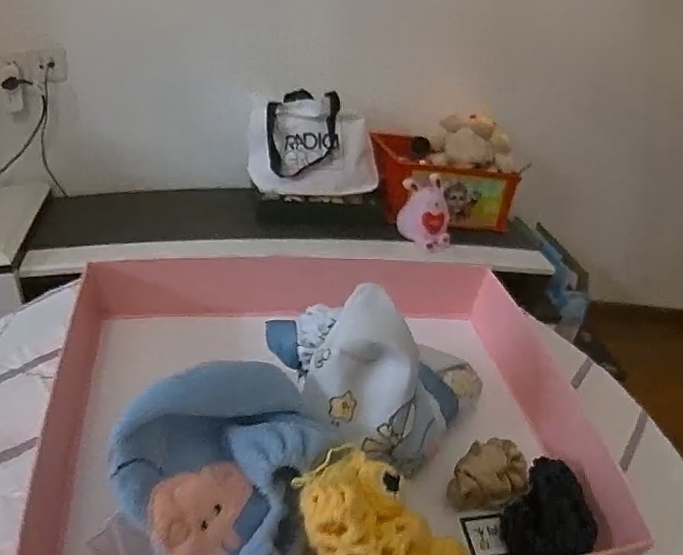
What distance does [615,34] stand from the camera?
4.571ft

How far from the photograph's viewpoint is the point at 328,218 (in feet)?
4.410

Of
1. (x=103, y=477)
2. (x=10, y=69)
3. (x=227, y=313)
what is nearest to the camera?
(x=103, y=477)

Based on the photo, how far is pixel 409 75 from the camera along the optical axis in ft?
4.525

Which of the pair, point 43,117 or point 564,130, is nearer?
point 43,117

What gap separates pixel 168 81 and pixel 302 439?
1204mm

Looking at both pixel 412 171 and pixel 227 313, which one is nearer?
pixel 227 313

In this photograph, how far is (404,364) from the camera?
0.949ft

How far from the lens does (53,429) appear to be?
276 mm

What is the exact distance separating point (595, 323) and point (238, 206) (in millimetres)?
1399

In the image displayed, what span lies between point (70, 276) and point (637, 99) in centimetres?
165.3

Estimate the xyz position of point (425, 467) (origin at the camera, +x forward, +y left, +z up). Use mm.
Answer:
(336, -55, -115)

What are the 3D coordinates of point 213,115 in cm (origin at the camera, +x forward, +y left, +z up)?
(132.8, 29.6, 40.8)

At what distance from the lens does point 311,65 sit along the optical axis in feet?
4.316

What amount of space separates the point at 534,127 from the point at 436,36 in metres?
0.395

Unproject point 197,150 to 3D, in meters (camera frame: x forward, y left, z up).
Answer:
(1.370, 0.346, 0.330)

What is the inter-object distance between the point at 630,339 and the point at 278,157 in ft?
4.904

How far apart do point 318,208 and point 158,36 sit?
0.564 metres

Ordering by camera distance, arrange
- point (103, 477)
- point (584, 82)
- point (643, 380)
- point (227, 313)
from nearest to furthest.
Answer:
point (103, 477)
point (227, 313)
point (584, 82)
point (643, 380)

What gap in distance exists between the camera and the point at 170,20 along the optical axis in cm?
117.5

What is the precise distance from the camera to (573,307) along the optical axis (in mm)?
1457

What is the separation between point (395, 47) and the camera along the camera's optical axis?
132.9cm

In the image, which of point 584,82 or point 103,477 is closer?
point 103,477
